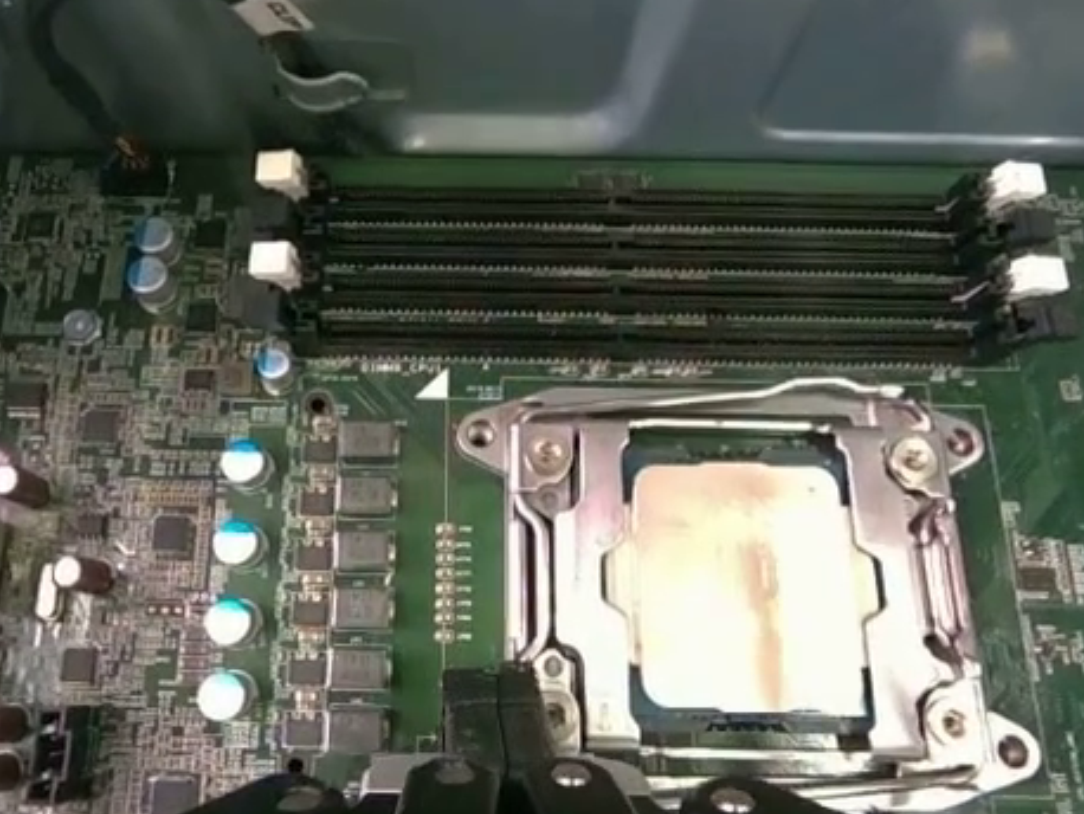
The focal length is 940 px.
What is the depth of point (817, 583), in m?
0.167
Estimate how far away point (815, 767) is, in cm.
16.0
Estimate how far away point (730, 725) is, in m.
0.163
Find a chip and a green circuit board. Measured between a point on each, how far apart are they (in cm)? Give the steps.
Chip: pixel (360, 438), depth: about 17.7 cm
Green circuit board: pixel (1082, 500), depth: about 18.0 cm
Difference across the image: about 14.0 cm
Depth difference = 18.0 - 17.7 = 0.3 cm
Distance = sqrt(difference across the image^2 + depth difference^2) = sqrt(14.0^2 + 0.3^2) = 14.0 cm
